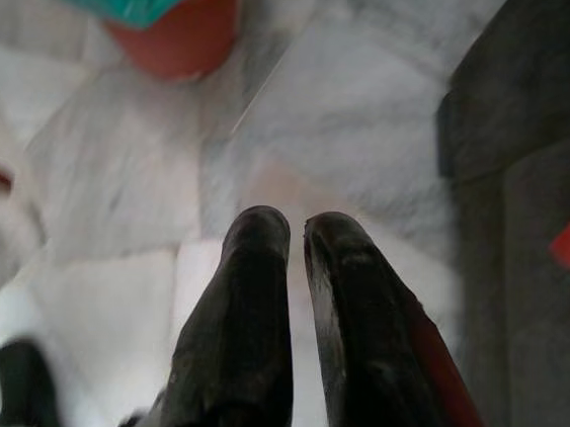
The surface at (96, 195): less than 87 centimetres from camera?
yes
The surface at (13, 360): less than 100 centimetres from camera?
yes
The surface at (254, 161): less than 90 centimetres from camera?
yes
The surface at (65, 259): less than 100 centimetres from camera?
yes
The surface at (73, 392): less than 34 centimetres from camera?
no
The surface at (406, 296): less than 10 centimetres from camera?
yes
